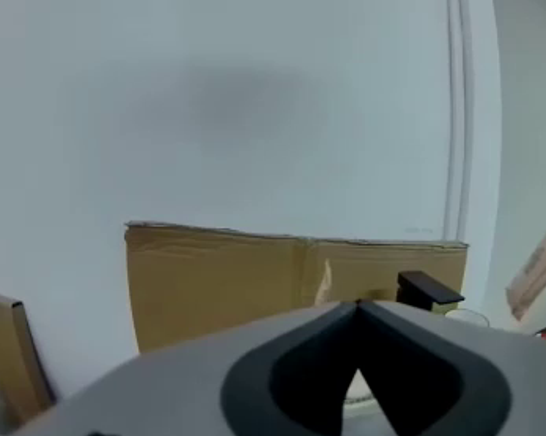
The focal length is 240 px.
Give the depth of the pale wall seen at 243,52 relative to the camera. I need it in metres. 0.367
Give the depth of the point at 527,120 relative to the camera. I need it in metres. 0.475
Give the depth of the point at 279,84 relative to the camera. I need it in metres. 0.371
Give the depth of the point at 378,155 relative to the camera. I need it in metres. 0.376
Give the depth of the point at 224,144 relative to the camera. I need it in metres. 0.390
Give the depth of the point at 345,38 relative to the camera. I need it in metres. 0.351
